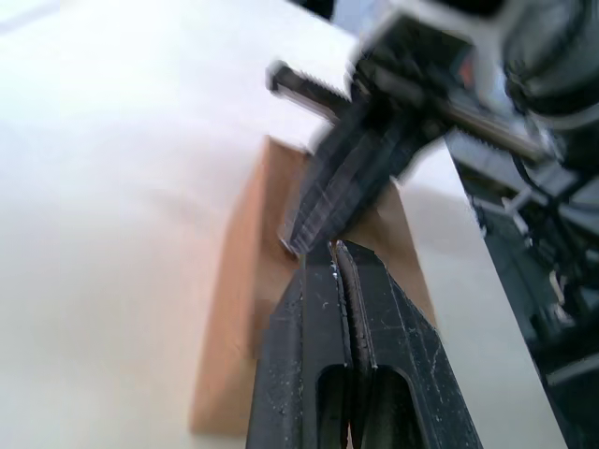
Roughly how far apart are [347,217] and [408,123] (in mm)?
49

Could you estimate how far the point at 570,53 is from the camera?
7.94 inches

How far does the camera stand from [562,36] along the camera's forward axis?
0.195 m

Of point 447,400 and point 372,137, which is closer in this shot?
point 447,400

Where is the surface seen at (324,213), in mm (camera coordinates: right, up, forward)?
(8, 3, 120)

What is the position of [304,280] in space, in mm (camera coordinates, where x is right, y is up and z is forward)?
(1, -11, 73)

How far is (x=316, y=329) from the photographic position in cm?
6.2

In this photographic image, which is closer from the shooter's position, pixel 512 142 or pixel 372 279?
pixel 372 279

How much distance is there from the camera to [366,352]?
0.060 meters

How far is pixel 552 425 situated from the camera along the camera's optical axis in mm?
220

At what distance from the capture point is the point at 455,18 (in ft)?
0.451

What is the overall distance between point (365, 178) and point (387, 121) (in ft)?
0.123

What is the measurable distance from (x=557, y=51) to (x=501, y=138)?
118 millimetres

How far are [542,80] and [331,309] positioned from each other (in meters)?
0.232

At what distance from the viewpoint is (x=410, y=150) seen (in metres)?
0.141

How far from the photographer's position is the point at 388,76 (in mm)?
145

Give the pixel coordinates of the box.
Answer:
[240, 309]

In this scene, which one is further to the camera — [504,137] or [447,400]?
[504,137]
